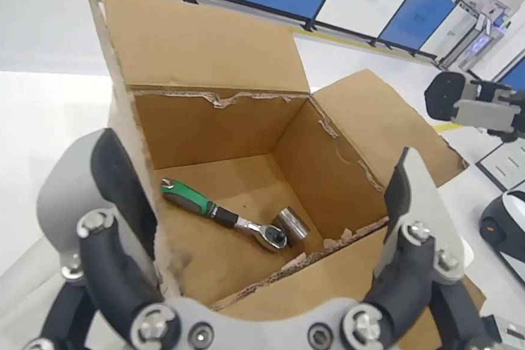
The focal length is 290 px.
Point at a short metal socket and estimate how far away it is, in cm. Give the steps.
Pixel: (294, 226)
Endpoints: (279, 212), (303, 241)
Size in pixels = sqrt((303 - 279)**2 + (241 - 212)**2) = 38 px
Actual size ~ 5.5 cm
Depth = focal length * actual size / size in pixels = 290 * 5.5 / 38 = 42.0 cm
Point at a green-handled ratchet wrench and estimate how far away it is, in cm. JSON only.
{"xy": [205, 207], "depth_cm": 39.3}
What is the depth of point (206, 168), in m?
0.461
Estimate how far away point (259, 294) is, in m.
0.208
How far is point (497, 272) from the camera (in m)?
1.640
